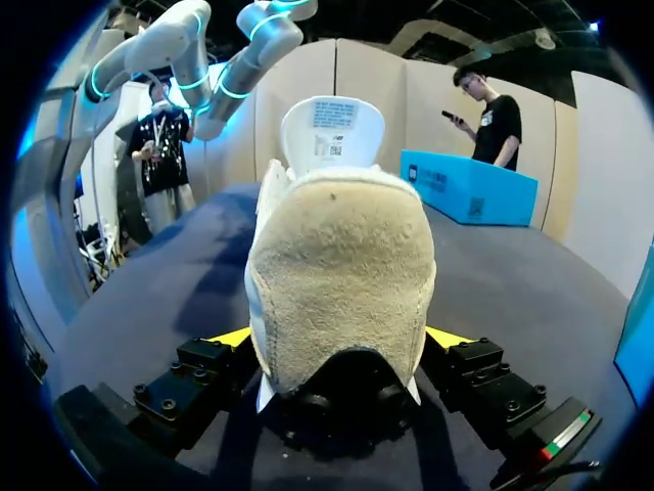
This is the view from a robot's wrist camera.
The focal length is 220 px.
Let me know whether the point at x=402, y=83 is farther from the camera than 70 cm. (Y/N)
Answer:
Y
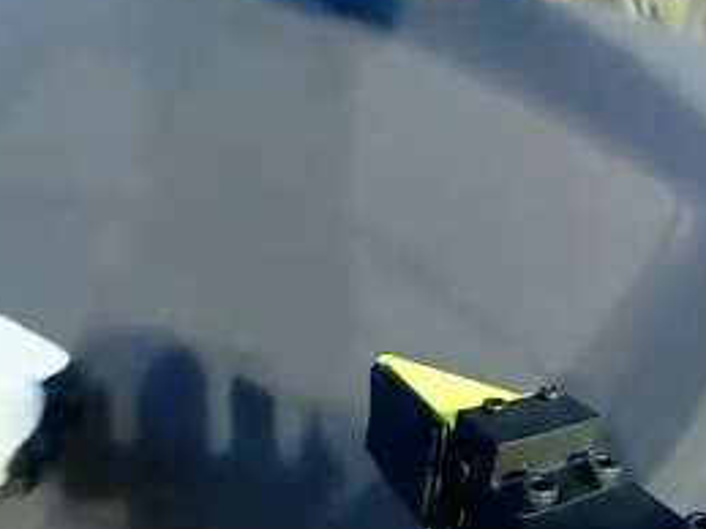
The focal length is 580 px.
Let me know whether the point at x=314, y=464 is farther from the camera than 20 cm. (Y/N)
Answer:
Y
